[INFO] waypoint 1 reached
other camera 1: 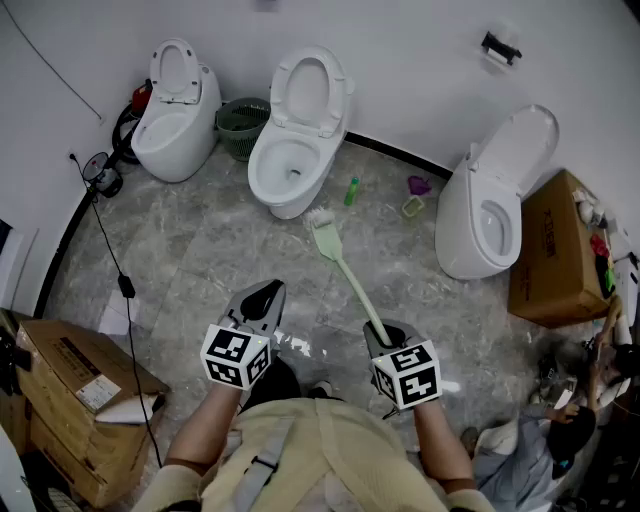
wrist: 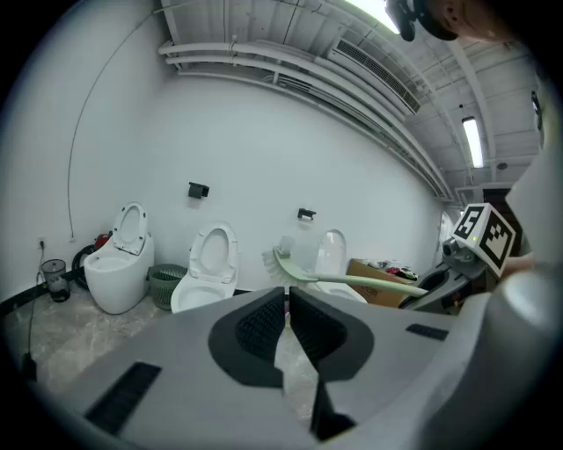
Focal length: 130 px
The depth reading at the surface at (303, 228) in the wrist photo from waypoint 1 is 148cm.
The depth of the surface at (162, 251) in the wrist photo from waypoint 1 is 111cm.
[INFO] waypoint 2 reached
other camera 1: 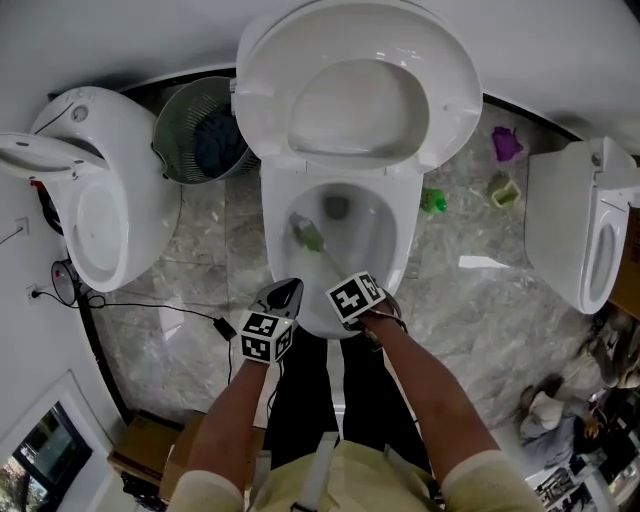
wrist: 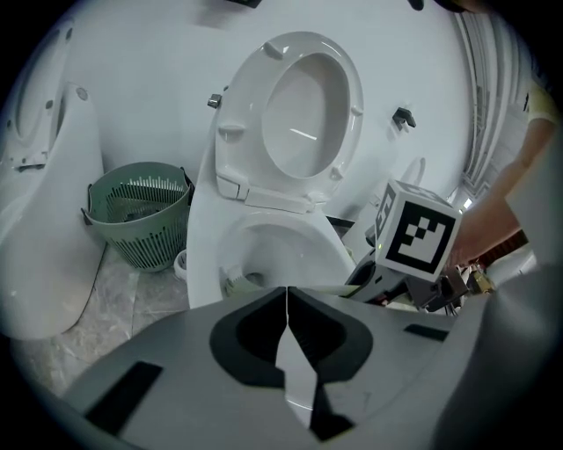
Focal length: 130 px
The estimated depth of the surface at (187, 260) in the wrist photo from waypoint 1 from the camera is 120cm.
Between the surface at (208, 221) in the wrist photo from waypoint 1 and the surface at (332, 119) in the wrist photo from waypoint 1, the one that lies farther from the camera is the surface at (332, 119) in the wrist photo from waypoint 1.
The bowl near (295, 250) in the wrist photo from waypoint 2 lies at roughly 42cm from the camera.
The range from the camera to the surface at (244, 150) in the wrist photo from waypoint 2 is 24cm.
